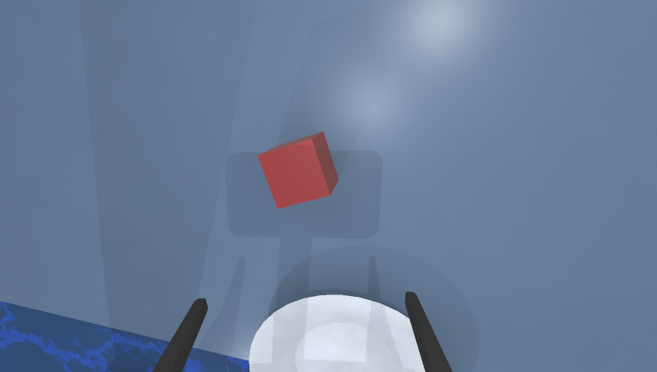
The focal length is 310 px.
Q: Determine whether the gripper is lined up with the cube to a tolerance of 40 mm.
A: yes
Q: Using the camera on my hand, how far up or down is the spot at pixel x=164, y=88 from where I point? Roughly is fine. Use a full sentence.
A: Viewed through the wrist-mounted camera, the spot at pixel x=164, y=88 is displaced vertically from the gripper's boresight by 59 mm up.
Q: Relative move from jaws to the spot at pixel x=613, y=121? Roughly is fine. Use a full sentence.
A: I can touch the spot at pixel x=613, y=121 with my fingertips by moving 158 mm right, 49 mm up and 72 mm forward.
